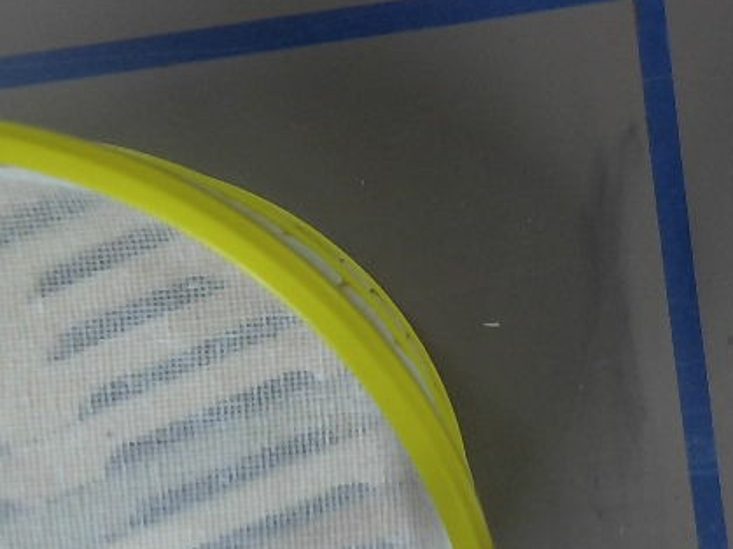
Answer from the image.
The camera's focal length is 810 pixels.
The spot at (x=146, y=233) is less than 3.2 inches from camera, true? no
Please compute the straight-line distance between the spot at (x=245, y=219) and the spot at (x=464, y=483). 2.5 inches
How much extra distance from the camera does the spot at (x=467, y=154) have compared with the spot at (x=464, y=483)? 4.3 inches
What's the camera depth reading for the spot at (x=245, y=219)? 6.0 inches
What's the depth of the spot at (x=55, y=238) in this frame? 7.0 inches
